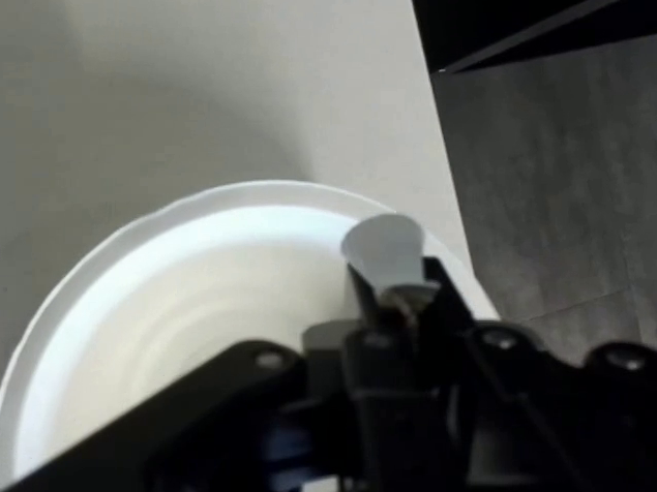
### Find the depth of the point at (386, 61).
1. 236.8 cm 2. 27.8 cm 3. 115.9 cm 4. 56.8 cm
2

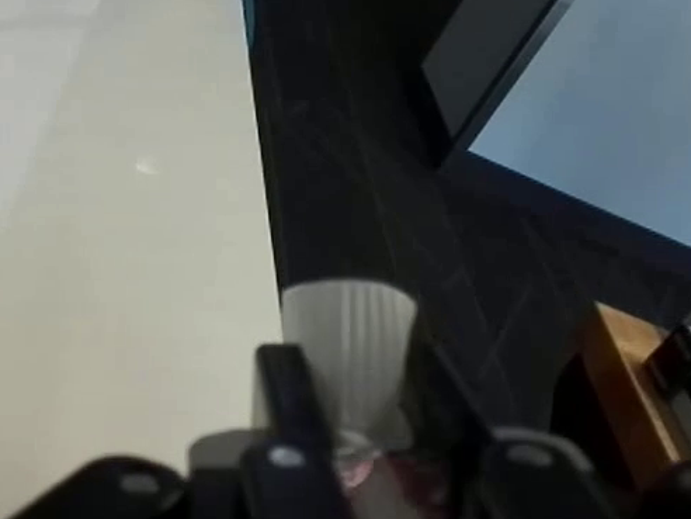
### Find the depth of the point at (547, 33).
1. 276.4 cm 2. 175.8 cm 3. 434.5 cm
1

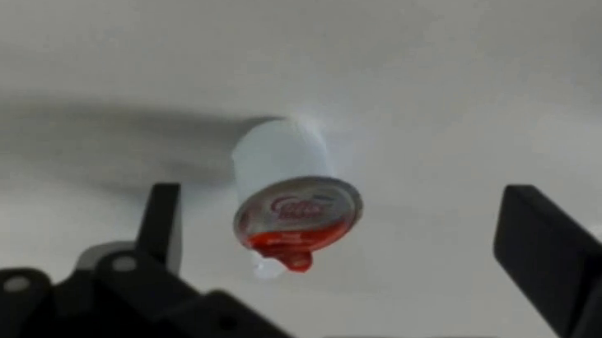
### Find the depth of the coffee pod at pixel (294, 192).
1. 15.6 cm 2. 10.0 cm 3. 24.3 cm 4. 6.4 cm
1

